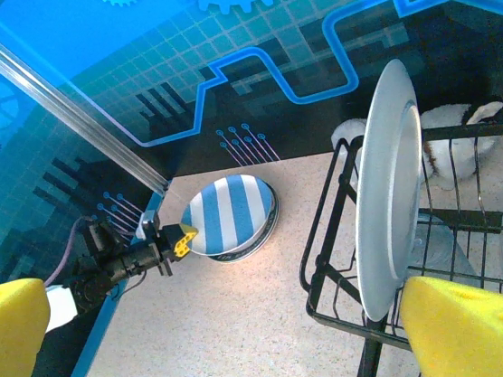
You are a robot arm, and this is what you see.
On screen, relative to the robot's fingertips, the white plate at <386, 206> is higher.
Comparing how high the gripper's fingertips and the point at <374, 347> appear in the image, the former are higher.
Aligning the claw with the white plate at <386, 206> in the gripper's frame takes 11 centimeters to the right and 5 centimeters down.
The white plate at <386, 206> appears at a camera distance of 22 centimeters.
